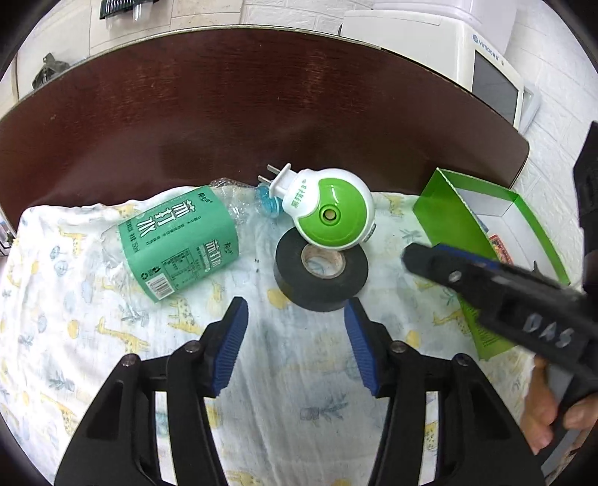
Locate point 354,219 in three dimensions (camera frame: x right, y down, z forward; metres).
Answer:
(0.036, -0.017, 0.147)

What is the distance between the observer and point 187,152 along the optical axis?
0.520ft

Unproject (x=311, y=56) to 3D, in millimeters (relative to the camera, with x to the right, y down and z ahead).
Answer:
(8, -132, 120)

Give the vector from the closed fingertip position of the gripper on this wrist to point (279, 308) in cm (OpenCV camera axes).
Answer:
(-1.5, 1.1, 2.9)

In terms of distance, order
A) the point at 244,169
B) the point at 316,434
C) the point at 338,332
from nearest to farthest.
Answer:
1. the point at 316,434
2. the point at 338,332
3. the point at 244,169

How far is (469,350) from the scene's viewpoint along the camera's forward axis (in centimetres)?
15.5

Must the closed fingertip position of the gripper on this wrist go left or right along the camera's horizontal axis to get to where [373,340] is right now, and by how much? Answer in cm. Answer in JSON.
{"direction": "right", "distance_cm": 2.9}

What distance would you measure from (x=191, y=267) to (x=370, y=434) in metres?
0.164

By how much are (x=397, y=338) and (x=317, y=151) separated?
168 millimetres

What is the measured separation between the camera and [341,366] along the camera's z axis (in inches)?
5.50

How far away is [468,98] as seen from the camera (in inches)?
5.88

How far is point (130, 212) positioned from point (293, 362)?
0.181m

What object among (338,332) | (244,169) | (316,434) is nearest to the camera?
(316,434)

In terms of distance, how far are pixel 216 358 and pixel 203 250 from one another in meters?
0.078

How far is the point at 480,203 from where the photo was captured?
0.891ft

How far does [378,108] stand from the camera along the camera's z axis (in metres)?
0.160

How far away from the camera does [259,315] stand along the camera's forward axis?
0.505 ft

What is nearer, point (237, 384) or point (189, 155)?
point (237, 384)

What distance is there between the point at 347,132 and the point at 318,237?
0.096 metres

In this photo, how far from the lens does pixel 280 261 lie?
0.538 feet

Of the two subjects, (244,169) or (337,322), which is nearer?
(337,322)

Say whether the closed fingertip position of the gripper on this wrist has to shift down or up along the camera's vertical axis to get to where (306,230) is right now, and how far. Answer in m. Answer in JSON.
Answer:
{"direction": "up", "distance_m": 0.045}

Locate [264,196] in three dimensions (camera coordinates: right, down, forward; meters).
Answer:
(-0.029, -0.039, 0.184)

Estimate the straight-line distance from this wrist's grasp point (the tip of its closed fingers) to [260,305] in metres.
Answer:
0.040

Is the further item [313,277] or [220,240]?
[313,277]

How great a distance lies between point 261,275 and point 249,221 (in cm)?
5.5

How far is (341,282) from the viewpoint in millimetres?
163
